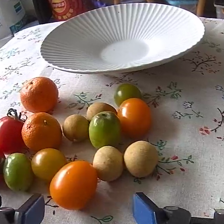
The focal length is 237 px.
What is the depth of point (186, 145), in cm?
18.0
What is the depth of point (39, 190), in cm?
18.8
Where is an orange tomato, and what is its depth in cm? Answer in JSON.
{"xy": [74, 185], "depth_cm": 15.6}
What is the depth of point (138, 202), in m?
0.12
